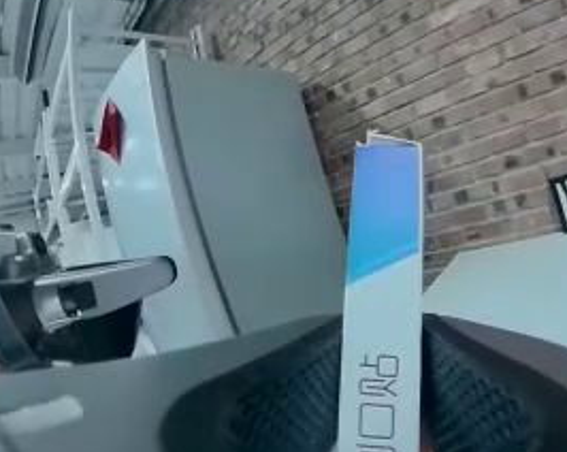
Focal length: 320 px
- Find the distance between pixel x=489, y=265 and pixel x=357, y=352. Measure in m. Answer in a sentence.
- Going straight from pixel x=489, y=265 to pixel x=357, y=352 covers 0.784 m.
- how far away is the box at x=382, y=248 from the camera in this shot
Measure in m. Answer in a sentence. If something is missing from the image, reply "None".
- The image puts the box at x=382, y=248 at a depth of 0.099 m.
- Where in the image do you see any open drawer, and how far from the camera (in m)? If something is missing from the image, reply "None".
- None
